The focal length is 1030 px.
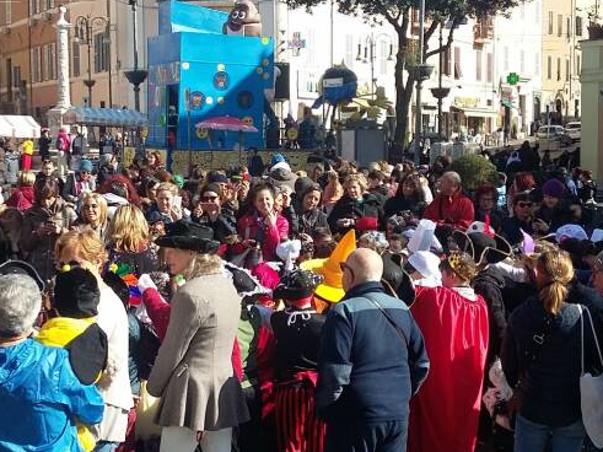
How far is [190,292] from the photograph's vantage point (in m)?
4.77

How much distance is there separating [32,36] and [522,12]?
27.9 meters

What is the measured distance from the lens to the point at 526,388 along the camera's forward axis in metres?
4.97

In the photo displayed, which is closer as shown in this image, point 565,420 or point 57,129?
point 565,420

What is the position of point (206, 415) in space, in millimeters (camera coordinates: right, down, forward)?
(-443, 887, 4829)

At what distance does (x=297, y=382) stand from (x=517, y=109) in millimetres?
57505

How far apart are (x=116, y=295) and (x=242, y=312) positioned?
141cm

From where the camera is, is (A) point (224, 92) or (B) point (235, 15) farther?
(B) point (235, 15)

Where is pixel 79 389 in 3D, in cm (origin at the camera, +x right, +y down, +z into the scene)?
(-84, 62, 388)

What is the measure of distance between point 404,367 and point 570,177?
12.0 metres

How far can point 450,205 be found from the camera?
9361mm

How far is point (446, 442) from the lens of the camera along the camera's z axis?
597cm

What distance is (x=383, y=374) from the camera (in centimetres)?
466

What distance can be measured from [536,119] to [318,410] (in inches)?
2402

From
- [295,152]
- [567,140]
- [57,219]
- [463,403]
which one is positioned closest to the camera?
[463,403]

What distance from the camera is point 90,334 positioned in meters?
4.30

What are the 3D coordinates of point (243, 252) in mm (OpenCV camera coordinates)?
(-444, 202, 7894)

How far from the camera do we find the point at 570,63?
65911 mm

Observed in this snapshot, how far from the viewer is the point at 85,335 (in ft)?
14.1

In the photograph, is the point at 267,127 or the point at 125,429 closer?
the point at 125,429

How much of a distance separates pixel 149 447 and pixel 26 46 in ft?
165

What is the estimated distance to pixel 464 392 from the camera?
5.97 meters

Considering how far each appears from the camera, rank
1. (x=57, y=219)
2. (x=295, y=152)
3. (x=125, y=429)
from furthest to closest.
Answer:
(x=295, y=152) > (x=57, y=219) > (x=125, y=429)
